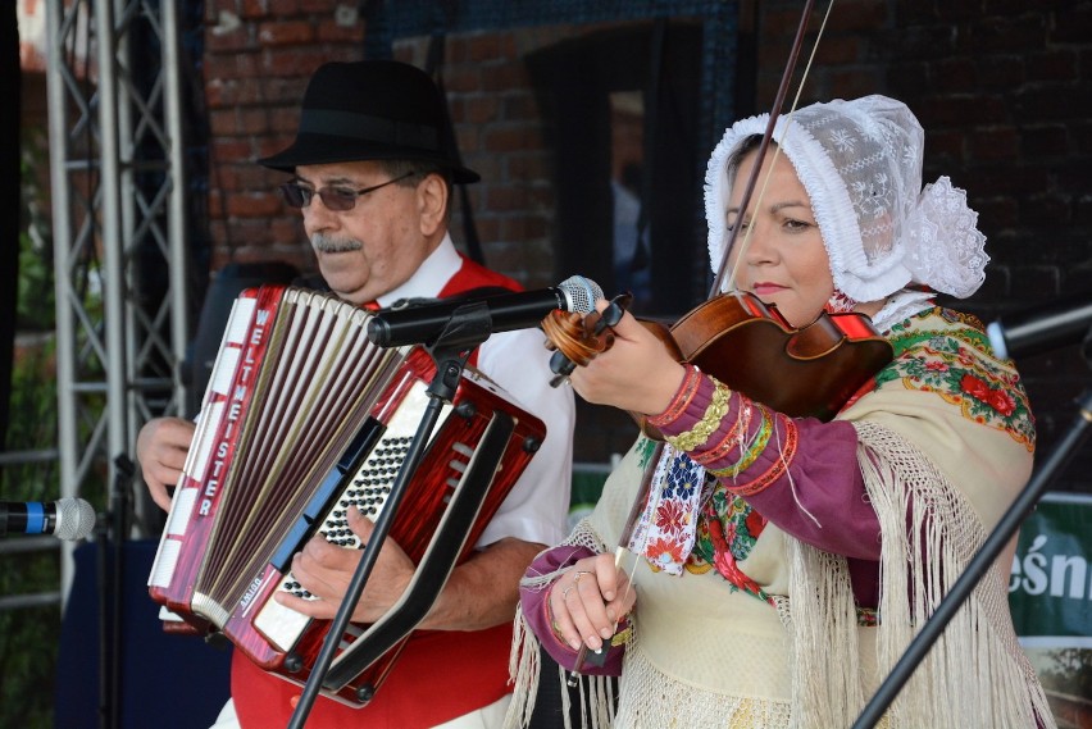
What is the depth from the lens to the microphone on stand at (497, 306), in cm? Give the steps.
Opposite edges: (367, 333), (601, 290)
True size across the line of sight ≈ 24.2 cm
Size in the image = sqrt((601 - 367)^2 + (333 - 290)^2) = 238 px
Focal length ≈ 2720 px
Distance from the camera = focal length * true size / size in the image = 2720 * 24.2 / 238 = 276.6 cm
